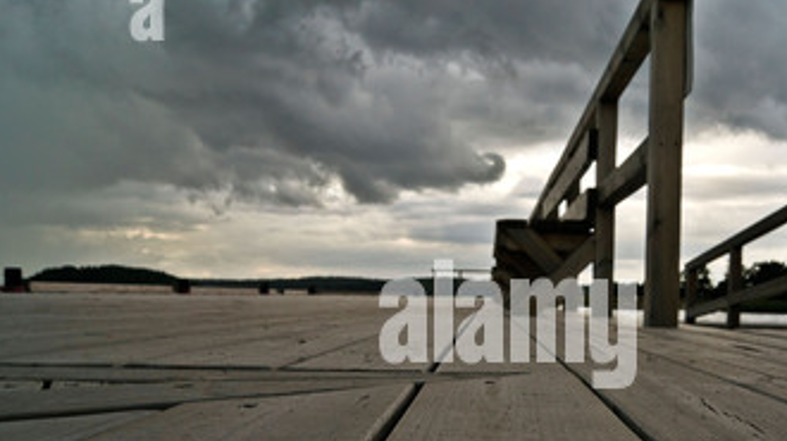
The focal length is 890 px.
### From the image, estimate how long the wooden post seen at (x=666, y=160) really is. (Unit: m) Leave out the unit.
0.98

### Edge to edge, how wide is the wooden post seen at (x=666, y=160) in m? Leave out the unit.
0.09

### what is distance of the wooden post seen at (x=666, y=160) to the camera
(Unit: m) Leave out the unit.
2.68

